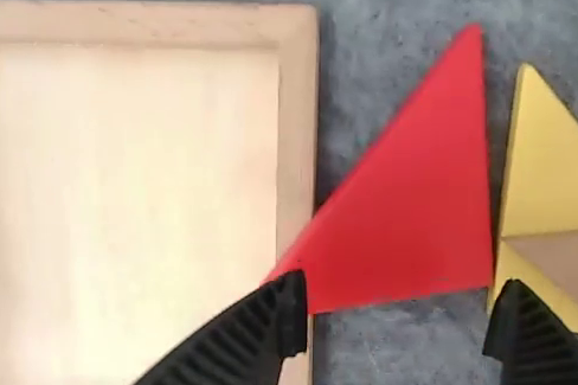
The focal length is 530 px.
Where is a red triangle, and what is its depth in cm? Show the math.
Location: (402, 233)
Endpoints: (369, 149), (490, 245)
Size in pixels = √((490 - 369)² + (245 - 149)²) = 154 px
True size ≈ 4.2 cm
Depth = focal length × true size / size in pixels = 530 × 4.2 / 154 = 14.5 cm
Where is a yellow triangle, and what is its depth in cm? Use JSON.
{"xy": [563, 186], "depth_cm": 14.3}
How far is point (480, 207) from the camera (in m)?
0.142
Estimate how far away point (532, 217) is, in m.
0.144
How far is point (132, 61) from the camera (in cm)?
15.1
